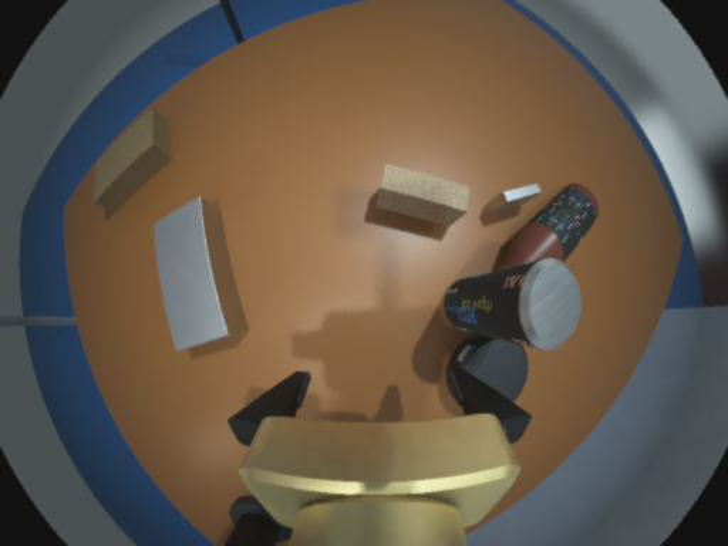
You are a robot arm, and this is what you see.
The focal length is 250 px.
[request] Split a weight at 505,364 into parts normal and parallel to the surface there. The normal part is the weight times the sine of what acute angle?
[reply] 90 deg
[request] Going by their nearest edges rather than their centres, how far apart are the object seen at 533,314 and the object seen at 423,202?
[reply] 2.2 inches
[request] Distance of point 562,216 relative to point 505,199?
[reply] 2.7 inches
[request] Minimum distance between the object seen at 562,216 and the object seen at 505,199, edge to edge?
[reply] 0.6 inches
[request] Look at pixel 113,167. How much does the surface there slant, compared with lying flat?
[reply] 0 deg
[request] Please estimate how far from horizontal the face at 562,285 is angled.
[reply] 0 deg
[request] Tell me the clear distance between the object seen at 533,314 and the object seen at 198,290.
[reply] 7.8 inches
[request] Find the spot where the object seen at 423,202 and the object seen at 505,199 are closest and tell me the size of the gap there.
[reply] 1.6 inches
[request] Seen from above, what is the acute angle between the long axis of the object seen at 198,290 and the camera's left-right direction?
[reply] 71 deg
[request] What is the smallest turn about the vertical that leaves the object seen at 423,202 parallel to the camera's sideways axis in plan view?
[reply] 13 deg
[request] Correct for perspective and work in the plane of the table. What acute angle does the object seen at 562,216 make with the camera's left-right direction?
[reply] 35 deg
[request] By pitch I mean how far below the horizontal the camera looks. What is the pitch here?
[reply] 84 deg
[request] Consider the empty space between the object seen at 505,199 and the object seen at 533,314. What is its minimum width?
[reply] 3.0 inches
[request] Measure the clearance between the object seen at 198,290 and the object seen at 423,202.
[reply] 6.5 inches
